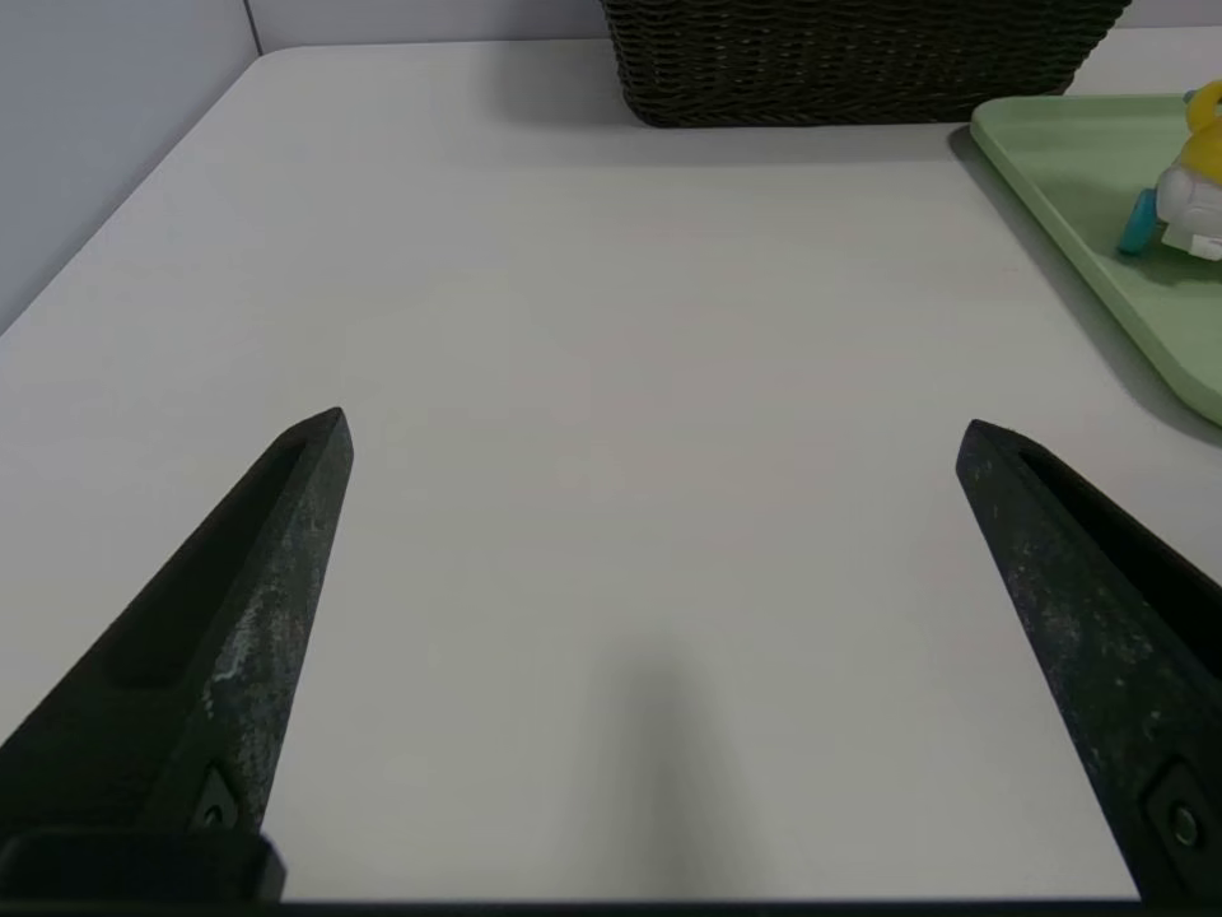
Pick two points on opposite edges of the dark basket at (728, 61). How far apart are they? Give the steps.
True size ≈ 23.5 cm
Edge pixels: (619, 63), (1081, 63)
Size in the image = 1081 − 619 = 462 px
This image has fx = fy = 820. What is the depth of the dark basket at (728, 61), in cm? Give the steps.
Depth = focal length × true size / size in the image = 820 × 23.5 / 462 = 41.7 cm
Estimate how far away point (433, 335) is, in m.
0.31
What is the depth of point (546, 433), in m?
0.27
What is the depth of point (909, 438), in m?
0.26
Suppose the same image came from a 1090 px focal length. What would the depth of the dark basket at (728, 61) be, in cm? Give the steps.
Depth = focal length × true size / size in the image = 1090 × 23.5 / 462 = 55.4 cm
